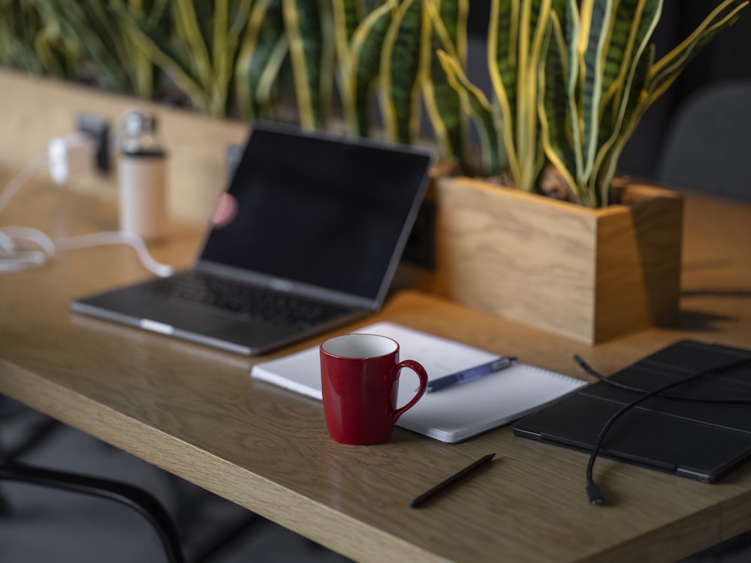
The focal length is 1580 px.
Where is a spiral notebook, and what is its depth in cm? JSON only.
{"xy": [444, 403], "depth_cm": 168.8}
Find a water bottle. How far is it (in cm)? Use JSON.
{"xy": [142, 177], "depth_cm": 229.9}
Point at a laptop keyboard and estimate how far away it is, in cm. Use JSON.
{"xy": [247, 299], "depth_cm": 201.5}
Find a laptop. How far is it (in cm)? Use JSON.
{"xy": [287, 245], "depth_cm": 209.0}
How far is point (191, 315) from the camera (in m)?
1.951
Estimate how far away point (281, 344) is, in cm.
186.6
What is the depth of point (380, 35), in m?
2.057
